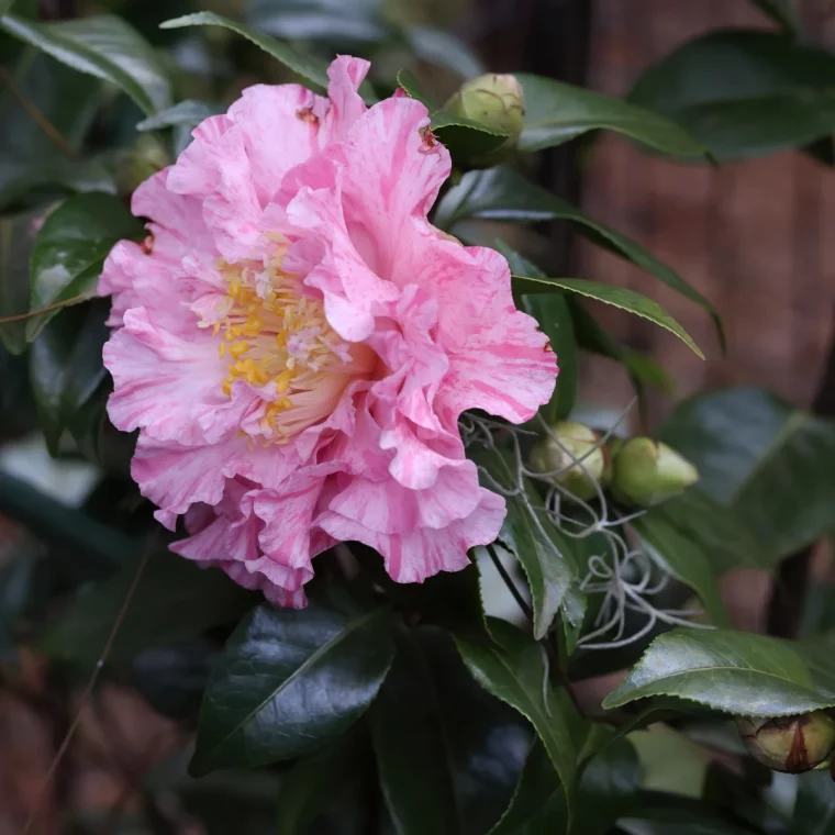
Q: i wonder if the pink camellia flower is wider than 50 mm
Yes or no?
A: yes
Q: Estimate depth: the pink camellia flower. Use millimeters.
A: around 260 mm
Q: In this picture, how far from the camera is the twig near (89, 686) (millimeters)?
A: around 314 mm
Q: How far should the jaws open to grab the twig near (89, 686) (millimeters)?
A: around 1 mm
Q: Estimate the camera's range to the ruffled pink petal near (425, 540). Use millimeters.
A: around 250 mm
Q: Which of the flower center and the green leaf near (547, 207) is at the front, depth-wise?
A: the flower center
